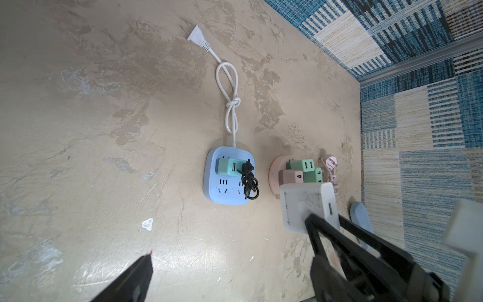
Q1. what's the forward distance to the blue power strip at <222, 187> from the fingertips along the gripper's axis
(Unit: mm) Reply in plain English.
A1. The approach depth from the fingertips to the blue power strip at <222, 187> is about 184 mm.

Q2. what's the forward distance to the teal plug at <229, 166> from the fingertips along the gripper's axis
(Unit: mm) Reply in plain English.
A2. The approach depth from the fingertips to the teal plug at <229, 166> is about 190 mm.

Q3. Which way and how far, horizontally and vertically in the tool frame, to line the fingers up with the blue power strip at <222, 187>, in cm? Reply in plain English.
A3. To center the blue power strip at <222, 187> on the tool axis, the gripper moves 2.1 cm to the left and 11.5 cm down.

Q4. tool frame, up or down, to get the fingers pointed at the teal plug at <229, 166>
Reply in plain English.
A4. In the gripper's frame, the vertical direction toward the teal plug at <229, 166> is down.

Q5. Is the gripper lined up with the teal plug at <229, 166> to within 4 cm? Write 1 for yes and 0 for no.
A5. 0

